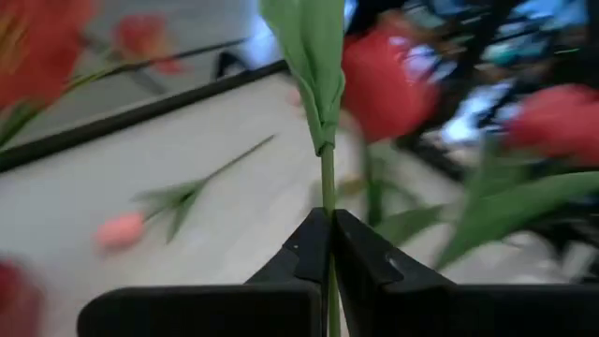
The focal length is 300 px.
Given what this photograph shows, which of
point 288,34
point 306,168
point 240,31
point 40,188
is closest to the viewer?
point 288,34

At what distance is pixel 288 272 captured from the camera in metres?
0.062

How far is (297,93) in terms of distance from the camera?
0.703 meters

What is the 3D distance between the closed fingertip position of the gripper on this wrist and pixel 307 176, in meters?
0.411

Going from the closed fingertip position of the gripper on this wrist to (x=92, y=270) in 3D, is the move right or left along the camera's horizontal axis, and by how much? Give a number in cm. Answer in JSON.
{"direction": "left", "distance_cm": 22.5}

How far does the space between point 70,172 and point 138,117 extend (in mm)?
136

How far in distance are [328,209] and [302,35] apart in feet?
0.195

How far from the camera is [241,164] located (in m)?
0.489

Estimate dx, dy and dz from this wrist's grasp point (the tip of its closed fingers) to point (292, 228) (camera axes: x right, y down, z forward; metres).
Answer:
(-0.025, 0.062, 0.322)

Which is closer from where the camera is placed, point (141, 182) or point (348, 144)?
point (141, 182)

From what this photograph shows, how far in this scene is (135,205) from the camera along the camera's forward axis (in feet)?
1.230

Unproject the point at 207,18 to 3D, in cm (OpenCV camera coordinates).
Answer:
(-86.7, -139.4, 273.9)

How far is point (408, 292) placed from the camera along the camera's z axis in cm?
4.9

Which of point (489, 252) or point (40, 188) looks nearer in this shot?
point (40, 188)

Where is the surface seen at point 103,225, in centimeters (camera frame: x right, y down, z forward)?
(-22.8, 6.1, 34.4)

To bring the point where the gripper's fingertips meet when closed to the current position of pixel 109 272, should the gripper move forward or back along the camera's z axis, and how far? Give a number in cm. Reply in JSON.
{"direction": "forward", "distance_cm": 20.0}

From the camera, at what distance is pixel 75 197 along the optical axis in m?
0.355

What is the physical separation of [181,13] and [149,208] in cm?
280.9

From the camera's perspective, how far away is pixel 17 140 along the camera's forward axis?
1.215 feet

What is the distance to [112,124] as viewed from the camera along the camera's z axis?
44.6 centimetres

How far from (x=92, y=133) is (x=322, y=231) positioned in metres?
0.457

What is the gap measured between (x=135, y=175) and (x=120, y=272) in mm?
142

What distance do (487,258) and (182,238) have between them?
1.631 feet

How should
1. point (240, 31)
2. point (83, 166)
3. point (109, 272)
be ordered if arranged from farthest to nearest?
point (240, 31)
point (83, 166)
point (109, 272)

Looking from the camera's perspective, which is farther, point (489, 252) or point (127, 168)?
point (489, 252)

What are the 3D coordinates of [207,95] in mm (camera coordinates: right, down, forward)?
(-185, -149, 588)

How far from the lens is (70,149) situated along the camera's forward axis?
40.0 centimetres
